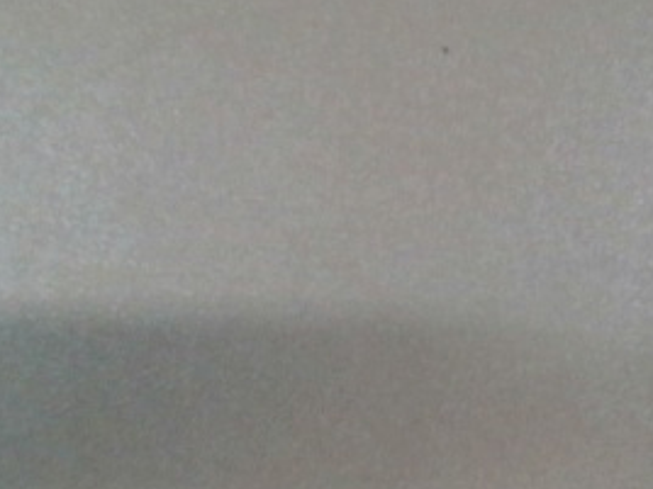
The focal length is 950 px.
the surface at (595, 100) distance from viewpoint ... 15.6 centimetres.
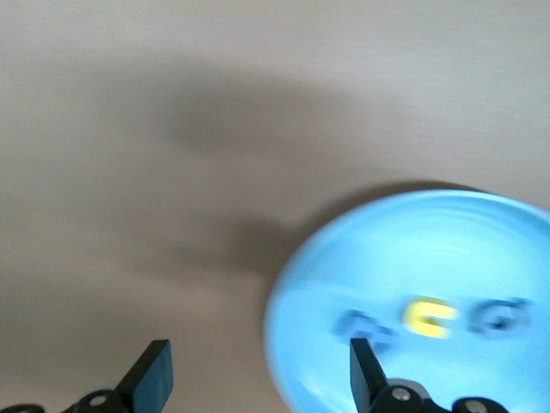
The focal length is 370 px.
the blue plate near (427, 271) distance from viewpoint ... 22.0 centimetres.
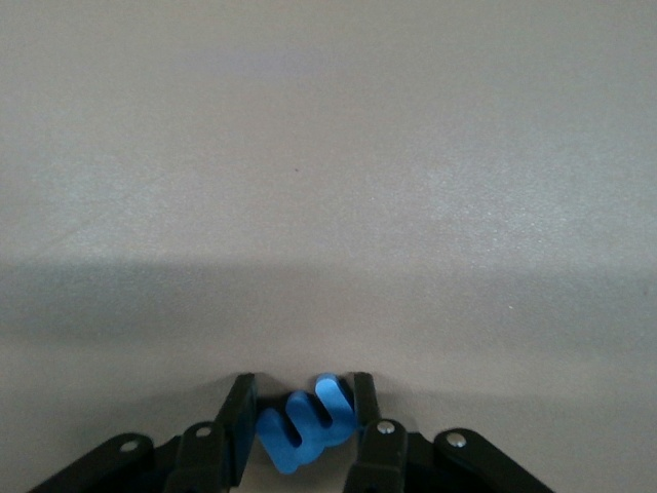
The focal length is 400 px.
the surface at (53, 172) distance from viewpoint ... 16.3 centimetres.
